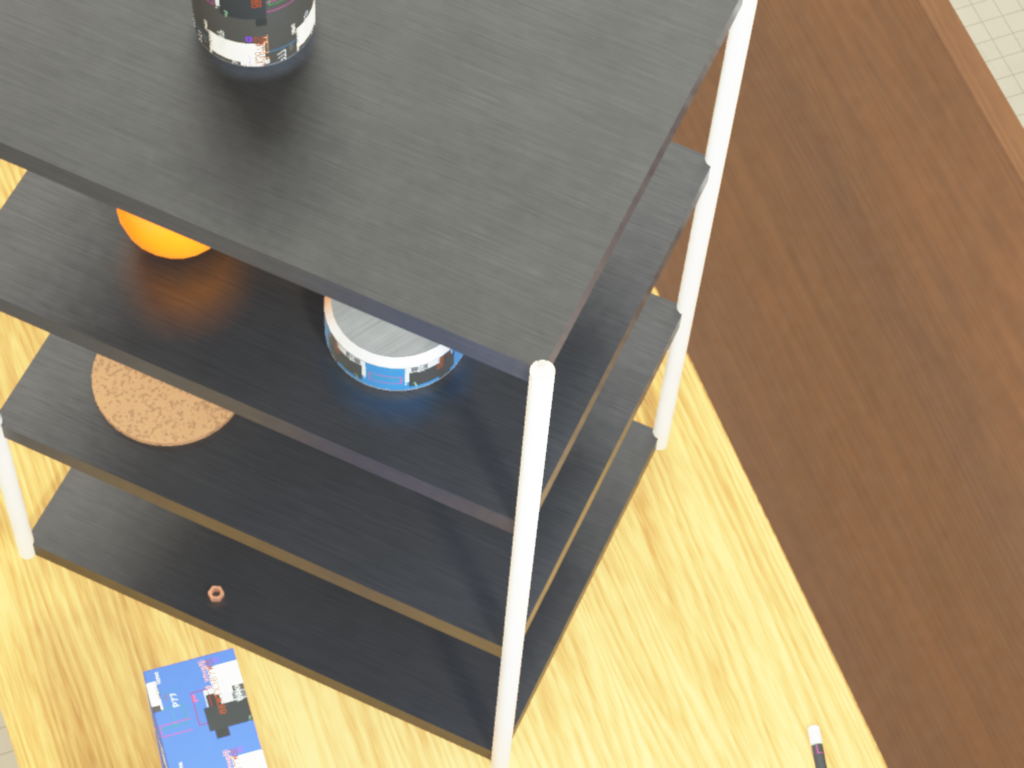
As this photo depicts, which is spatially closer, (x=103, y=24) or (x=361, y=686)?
(x=103, y=24)

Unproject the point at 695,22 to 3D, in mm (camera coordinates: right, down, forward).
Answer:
(101, -200, 1433)

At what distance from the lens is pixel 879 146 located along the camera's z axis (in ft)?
6.335

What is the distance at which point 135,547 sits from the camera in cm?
184.6

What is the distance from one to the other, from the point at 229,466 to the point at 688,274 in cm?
32.6

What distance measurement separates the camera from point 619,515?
6.152 ft

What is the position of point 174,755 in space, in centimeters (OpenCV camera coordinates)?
(-20.1, 22.2, 154.9)

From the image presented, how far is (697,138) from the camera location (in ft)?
7.655

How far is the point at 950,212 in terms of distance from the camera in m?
1.842

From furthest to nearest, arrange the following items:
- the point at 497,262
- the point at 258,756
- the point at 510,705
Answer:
the point at 510,705 > the point at 258,756 > the point at 497,262

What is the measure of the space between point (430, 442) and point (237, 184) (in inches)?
8.41

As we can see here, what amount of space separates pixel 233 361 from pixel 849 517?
87.2 centimetres

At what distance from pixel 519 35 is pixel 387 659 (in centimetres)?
55.3

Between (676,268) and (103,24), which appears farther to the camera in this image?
(676,268)

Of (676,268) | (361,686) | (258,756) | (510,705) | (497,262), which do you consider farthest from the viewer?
(676,268)

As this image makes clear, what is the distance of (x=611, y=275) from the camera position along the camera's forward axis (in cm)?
155.8

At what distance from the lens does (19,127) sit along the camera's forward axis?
1.379 m

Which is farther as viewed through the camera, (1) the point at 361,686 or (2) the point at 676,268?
(2) the point at 676,268

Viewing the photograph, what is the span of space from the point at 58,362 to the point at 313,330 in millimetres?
260

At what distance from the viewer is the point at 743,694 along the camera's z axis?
1.829 m

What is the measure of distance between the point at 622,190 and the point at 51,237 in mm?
379

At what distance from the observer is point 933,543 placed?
6.806 ft

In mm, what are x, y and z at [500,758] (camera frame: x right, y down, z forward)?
(-8, 255, 1769)
